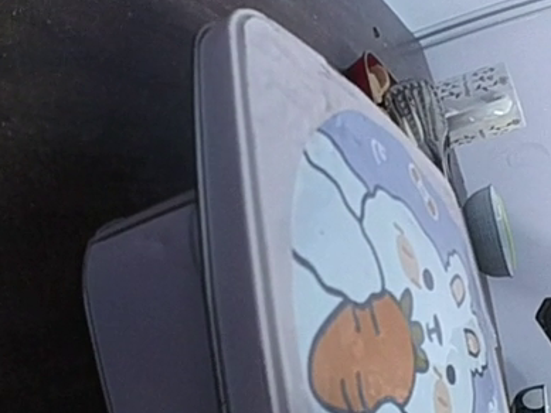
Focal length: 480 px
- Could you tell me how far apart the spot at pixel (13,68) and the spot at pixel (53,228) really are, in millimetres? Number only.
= 48
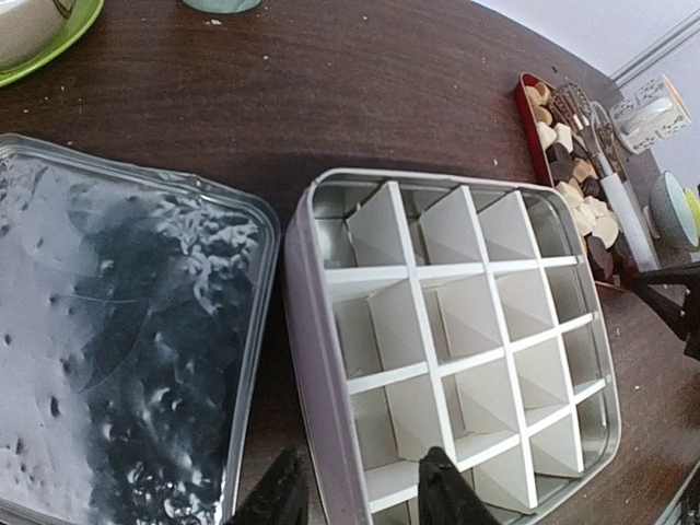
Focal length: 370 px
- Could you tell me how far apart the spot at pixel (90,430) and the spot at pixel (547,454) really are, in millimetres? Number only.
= 249
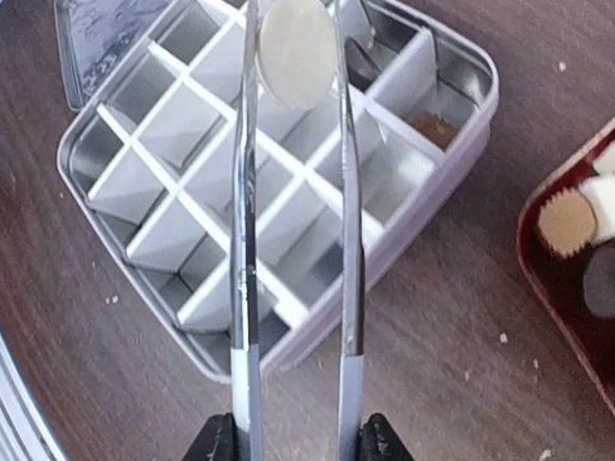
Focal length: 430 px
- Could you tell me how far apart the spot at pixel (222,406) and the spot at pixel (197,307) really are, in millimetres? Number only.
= 77
